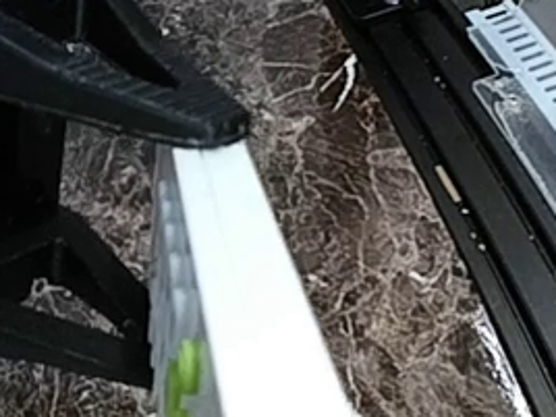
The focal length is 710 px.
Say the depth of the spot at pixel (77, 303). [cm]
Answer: The spot at pixel (77, 303) sits about 41 centimeters away.
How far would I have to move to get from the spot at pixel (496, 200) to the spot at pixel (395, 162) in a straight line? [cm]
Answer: Somewhere around 7 centimeters.
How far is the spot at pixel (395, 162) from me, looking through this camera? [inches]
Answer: Somewhere near 17 inches.
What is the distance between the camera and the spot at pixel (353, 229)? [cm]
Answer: Somewhere near 40 centimeters.
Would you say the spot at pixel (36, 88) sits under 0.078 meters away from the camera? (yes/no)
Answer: No
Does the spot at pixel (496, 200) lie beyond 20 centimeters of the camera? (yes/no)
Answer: Yes
